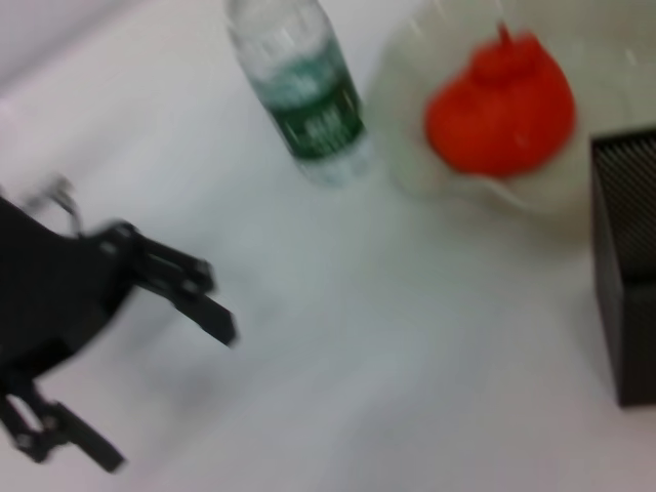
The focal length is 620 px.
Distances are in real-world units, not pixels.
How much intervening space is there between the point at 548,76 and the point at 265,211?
8.00 inches

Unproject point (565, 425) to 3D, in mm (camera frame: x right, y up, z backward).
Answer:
(105, -82, -287)

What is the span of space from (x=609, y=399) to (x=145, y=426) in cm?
25.2

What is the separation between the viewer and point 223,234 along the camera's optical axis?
440mm

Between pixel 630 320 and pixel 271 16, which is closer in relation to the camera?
pixel 630 320

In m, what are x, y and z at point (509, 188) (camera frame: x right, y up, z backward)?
(0.104, 0.035, -0.371)

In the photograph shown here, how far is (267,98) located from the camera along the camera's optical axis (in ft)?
1.22

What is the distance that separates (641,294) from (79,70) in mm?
634

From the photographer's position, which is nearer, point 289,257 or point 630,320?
point 630,320

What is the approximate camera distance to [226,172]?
481 millimetres

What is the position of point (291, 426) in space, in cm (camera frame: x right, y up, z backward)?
(-2.3, -9.6, -33.3)

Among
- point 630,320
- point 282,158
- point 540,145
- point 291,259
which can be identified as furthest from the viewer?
point 282,158

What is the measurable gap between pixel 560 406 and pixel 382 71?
0.746ft

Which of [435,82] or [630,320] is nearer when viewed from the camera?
[630,320]

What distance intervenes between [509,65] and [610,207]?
0.375 ft

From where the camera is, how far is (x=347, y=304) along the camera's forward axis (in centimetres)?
36.7

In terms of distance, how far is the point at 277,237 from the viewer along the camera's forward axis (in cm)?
42.0

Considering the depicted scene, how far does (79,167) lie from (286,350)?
0.30m

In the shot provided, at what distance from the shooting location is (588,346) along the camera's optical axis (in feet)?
1.00

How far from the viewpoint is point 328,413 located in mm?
330

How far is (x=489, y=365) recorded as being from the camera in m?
0.32

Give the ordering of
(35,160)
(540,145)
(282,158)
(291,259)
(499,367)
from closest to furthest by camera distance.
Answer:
(499,367) < (540,145) < (291,259) < (282,158) < (35,160)

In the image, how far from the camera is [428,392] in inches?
12.52
